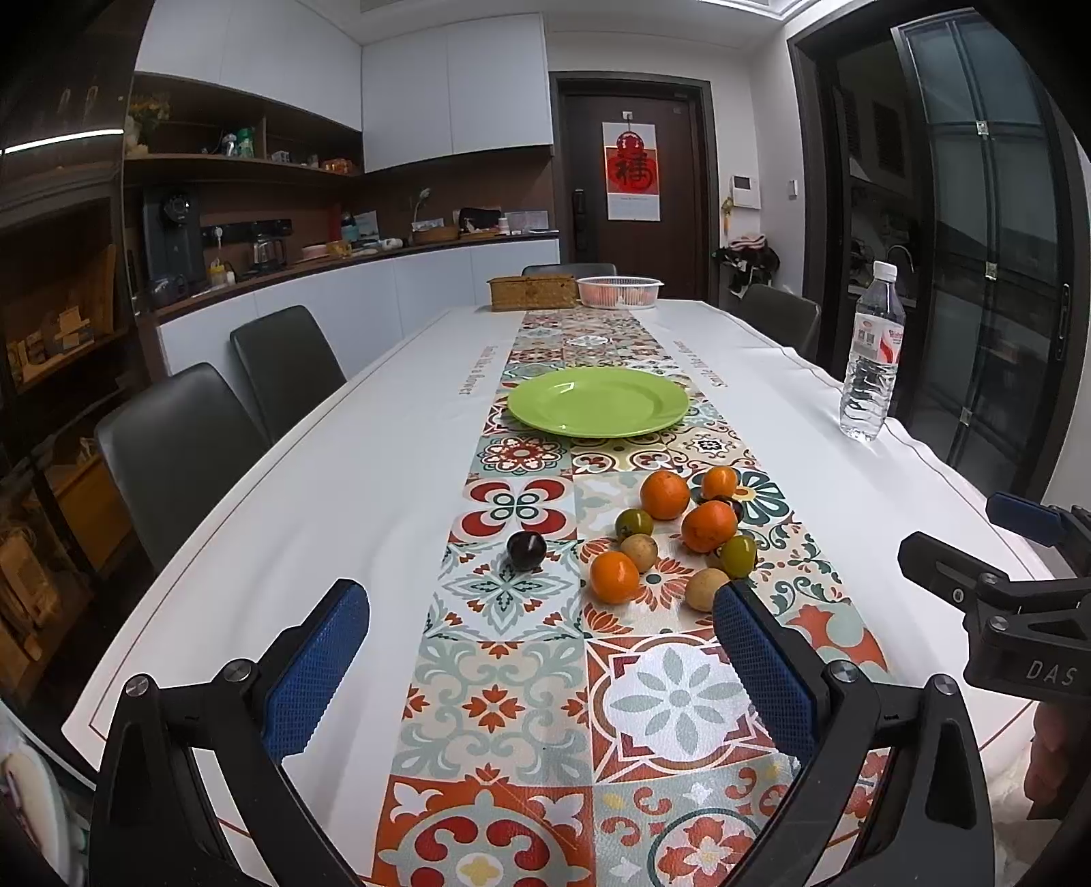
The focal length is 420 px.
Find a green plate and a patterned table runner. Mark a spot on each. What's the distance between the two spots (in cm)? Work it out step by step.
Green plate: pixel (581, 402), depth ≈ 51.9 cm
Patterned table runner: pixel (581, 740), depth ≈ 17.2 cm
Gap across the image ≈ 21.3 cm
Depth gap = 51.9 − 17.2 = 34.7 cm
Total distance = √(gap across the image² + depth gap²) = √(21.3² + 34.7²) = 40.7 cm
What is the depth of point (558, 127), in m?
1.73
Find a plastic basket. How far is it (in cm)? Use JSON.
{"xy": [615, 294], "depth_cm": 112.7}
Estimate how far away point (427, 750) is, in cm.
16.8
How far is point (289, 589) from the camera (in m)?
0.27
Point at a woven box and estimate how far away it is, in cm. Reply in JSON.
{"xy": [513, 294], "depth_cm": 116.1}
